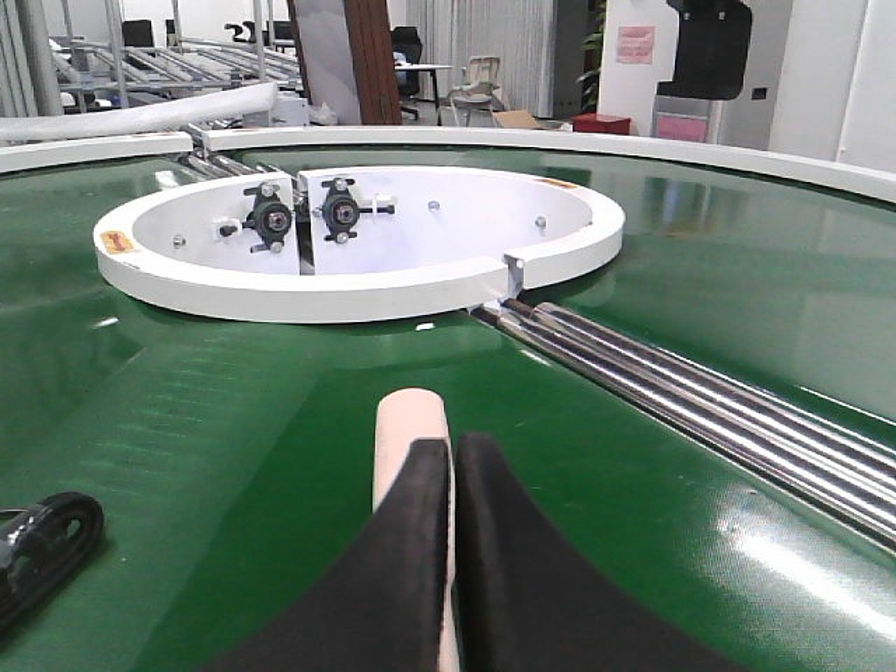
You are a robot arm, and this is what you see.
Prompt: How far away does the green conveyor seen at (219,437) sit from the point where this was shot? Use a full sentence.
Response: The green conveyor seen at (219,437) has a depth from the camera of 45.8cm.

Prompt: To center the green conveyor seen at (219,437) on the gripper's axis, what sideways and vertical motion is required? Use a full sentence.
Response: Aligning the claw with the green conveyor seen at (219,437) in gripper coordinates takes 14.8cm to the left and 16.9cm down.

